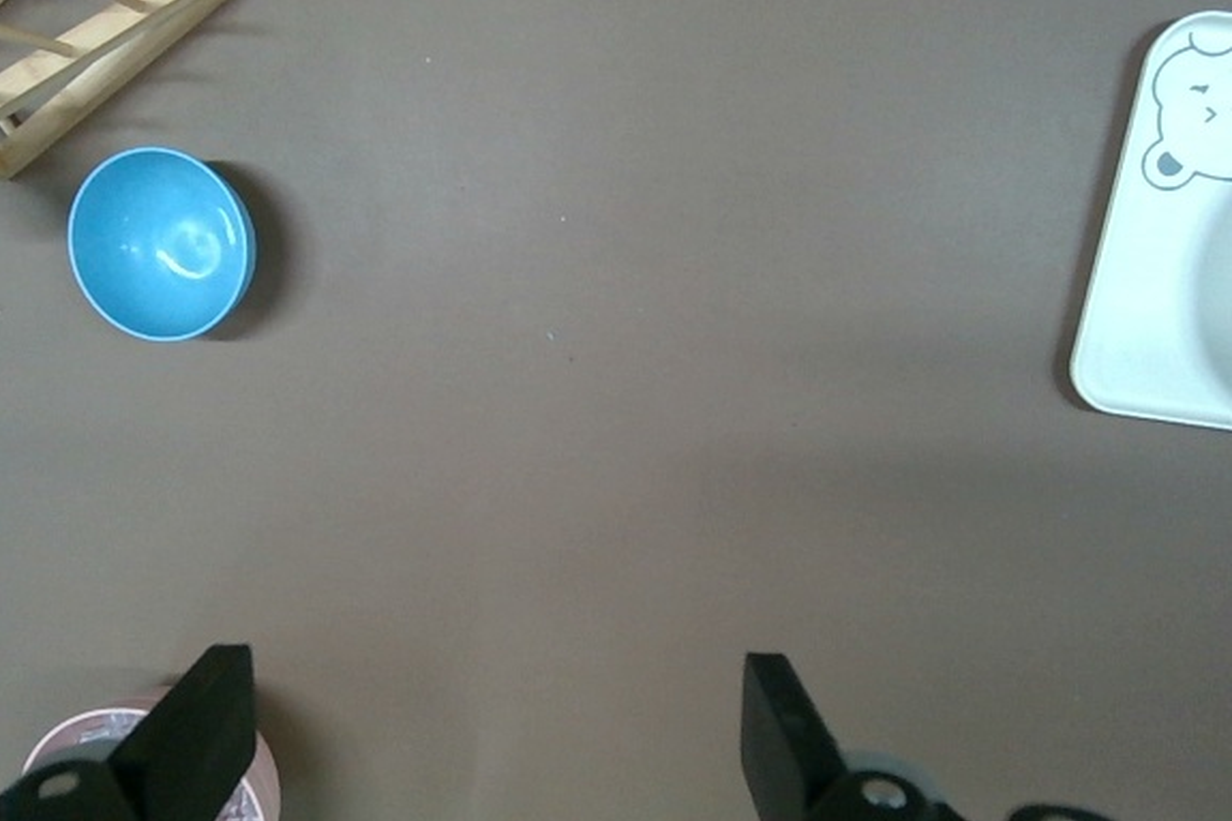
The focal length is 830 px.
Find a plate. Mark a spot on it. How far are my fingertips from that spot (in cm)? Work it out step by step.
Where the fingertips would meet: pixel (501, 698), depth ≈ 16.4 cm
Plate: pixel (1153, 344), depth ≈ 57.6 cm
Forward = object depth - fingertip depth = 57.6 - 16.4 = 41.2 cm
Right of the fingertips ≈ 43.1 cm
Down from the fingertips ≈ -9.1 cm
Total distance = √(forward² + right² + down²) = √(41.2² + 43.1² + (-9.1)²) = 60.3 cm
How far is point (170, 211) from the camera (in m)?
0.617
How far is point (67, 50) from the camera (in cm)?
56.5
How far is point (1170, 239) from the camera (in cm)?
56.5
